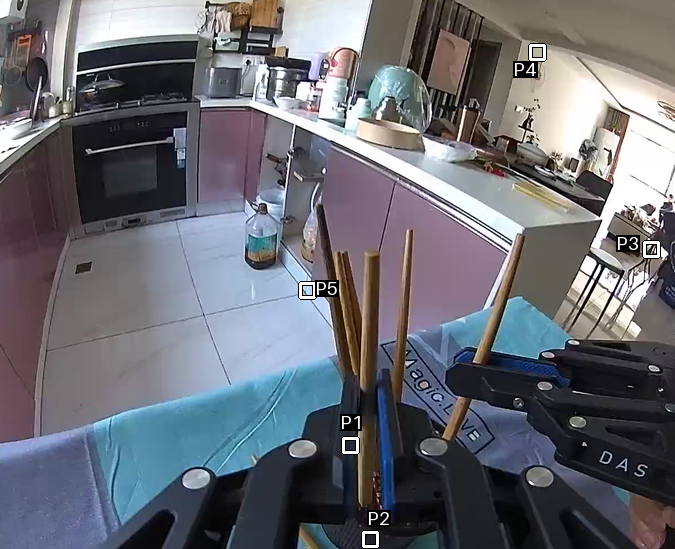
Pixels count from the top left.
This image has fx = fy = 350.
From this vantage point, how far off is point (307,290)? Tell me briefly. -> Approximately 171 centimetres.
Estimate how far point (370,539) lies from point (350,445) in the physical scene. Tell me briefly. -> roughly 18 centimetres
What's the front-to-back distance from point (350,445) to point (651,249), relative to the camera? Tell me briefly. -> 283 centimetres more distance.
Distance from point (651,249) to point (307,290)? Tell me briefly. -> Looks like 417 centimetres.
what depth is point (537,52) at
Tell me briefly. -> Estimated at 339 centimetres.
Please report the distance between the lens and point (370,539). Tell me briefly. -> Around 19 centimetres.
